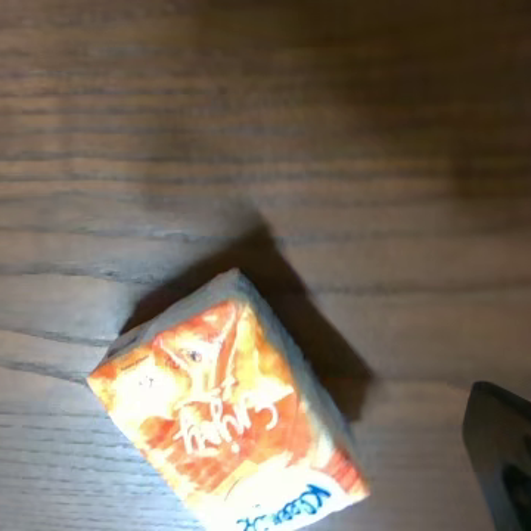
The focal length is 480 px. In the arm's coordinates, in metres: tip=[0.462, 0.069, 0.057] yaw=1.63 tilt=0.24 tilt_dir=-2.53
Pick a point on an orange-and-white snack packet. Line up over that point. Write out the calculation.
Orange-and-white snack packet: at (208, 391)
Where the gripper would land: (223, 365)
Offset right in the picture ~ -0.003 m
Offset up in the picture ~ -0.008 m
Picture right, in the arm's axes = (cos(yaw), sin(yaw)) = (cos(1.63), sin(1.63)) = (-0.059, 0.998)
Picture up, in the arm's axes = (-sin(yaw), cos(yaw)) = (-0.998, -0.059)
Move = offset right * picture right + offset up * picture up = -0.003 * (-0.059, 0.998) + (-0.008) * (-0.998, -0.059) = (0.008, -0.003) m
Goal = tip + move = (0.462, 0.069) + (0.008, -0.003) = (0.470, 0.066) m
Length of the move = sqrt(0.008**2 + (-0.003)**2) = 0.009 m
Lined up before the move (within 0.02 m)? 0.009 < 0.02, so yes
